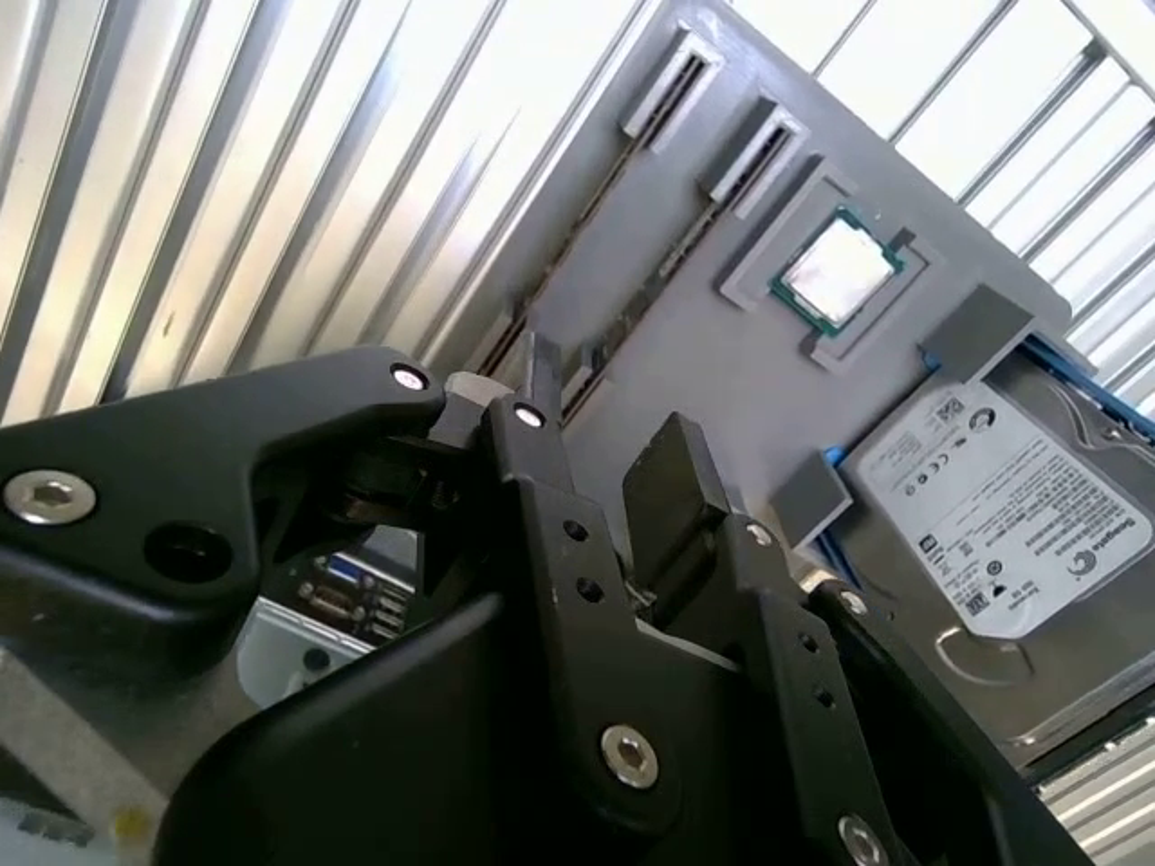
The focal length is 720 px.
[request] Set the gripper width for the square silver processor chip at (x=832, y=278): how wide is it, in centimeters? Answer in a sentence.
[reply] Edge to edge, the square silver processor chip at (x=832, y=278) spans 3.6 cm.
[request] Next, the distance between the square silver processor chip at (x=832, y=278) and the hard drive at (x=997, y=533). I need it in centimeters. Answer in a sentence.
[reply] The 3D distance between the square silver processor chip at (x=832, y=278) and the hard drive at (x=997, y=533) comes to 10.5 cm.
